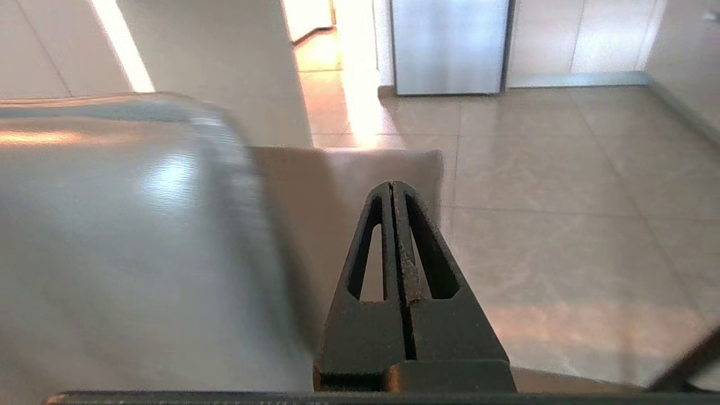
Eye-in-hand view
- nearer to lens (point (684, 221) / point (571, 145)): point (684, 221)
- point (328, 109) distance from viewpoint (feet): 7.4
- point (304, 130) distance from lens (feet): 4.1
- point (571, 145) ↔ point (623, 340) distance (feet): 3.2
